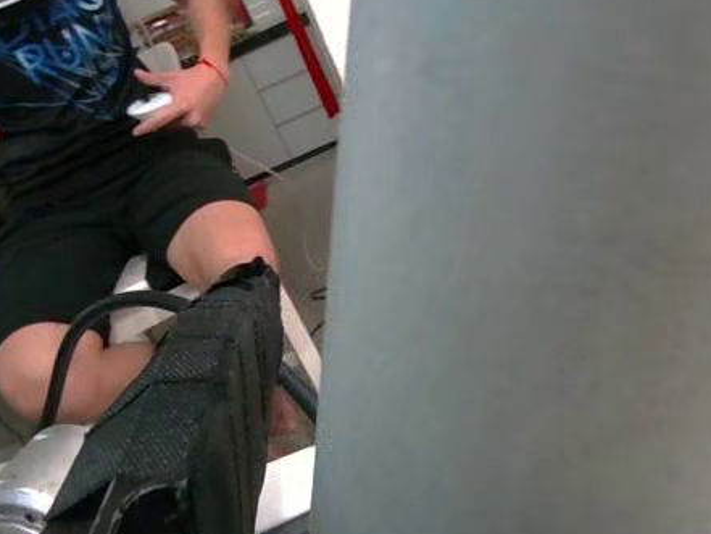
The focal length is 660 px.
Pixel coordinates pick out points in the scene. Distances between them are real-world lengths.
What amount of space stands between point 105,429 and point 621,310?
0.054 meters

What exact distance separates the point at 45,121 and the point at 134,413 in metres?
1.109

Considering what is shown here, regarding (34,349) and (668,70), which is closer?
(668,70)

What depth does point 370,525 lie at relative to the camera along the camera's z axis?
0.204 feet

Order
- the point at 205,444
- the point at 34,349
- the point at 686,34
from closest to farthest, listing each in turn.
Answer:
the point at 686,34
the point at 205,444
the point at 34,349

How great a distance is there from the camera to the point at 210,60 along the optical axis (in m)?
1.113

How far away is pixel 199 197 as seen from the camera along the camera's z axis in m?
0.987

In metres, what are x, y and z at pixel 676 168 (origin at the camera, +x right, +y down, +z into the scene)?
(0.022, -0.007, 0.044)

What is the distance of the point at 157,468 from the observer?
65 millimetres

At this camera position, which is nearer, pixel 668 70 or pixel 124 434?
pixel 668 70

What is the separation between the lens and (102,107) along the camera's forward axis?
1058mm

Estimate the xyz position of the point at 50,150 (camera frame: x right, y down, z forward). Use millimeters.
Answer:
(-502, -192, 1056)

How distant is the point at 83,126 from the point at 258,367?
1.090 meters

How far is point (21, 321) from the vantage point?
0.919 m

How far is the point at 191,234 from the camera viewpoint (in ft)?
3.095

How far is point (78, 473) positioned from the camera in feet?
0.223
